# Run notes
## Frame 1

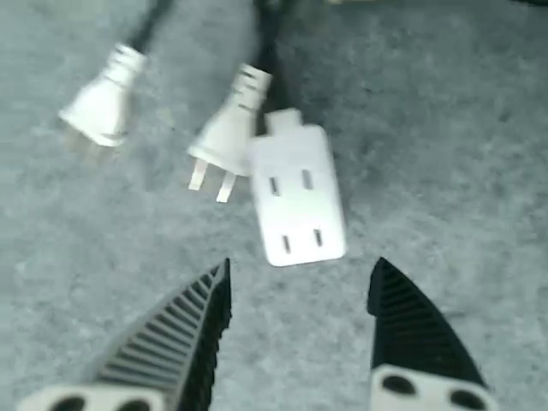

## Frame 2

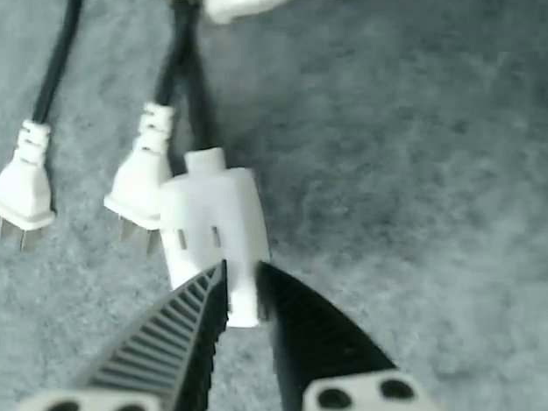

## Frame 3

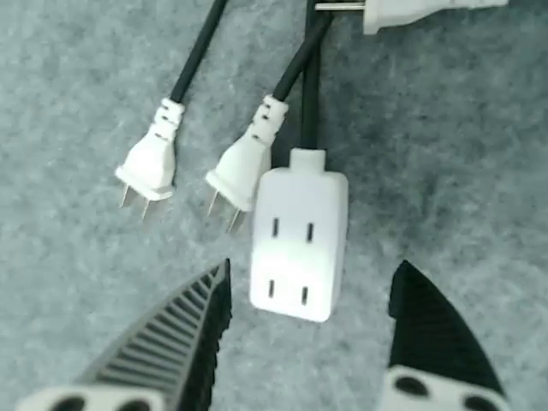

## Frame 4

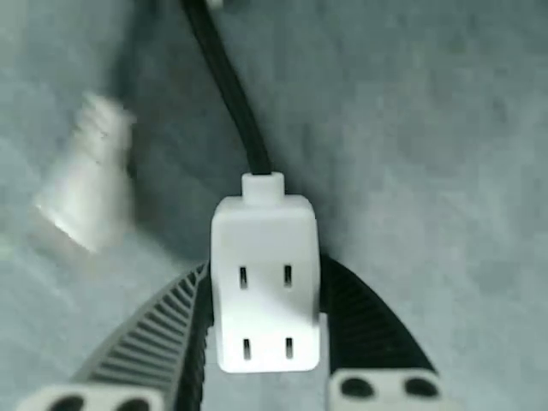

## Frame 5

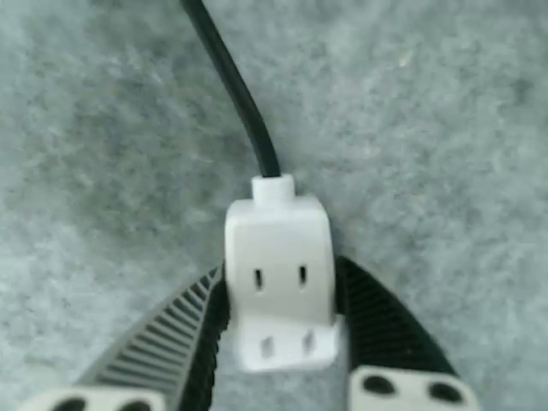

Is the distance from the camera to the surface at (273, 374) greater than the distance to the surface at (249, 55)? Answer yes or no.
Yes

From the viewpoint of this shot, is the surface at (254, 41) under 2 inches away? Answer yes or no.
No

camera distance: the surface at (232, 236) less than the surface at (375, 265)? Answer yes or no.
Yes

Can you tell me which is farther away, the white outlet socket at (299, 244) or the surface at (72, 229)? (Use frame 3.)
Farther: the surface at (72, 229)

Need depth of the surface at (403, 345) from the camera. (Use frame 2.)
It's 5.7 inches away.

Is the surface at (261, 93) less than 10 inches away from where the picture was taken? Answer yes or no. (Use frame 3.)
Yes

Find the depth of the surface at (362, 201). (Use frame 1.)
Looks like 6.4 inches.

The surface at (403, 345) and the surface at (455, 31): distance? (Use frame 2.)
~4.1 inches

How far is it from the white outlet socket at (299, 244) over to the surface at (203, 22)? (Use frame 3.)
3.7 inches

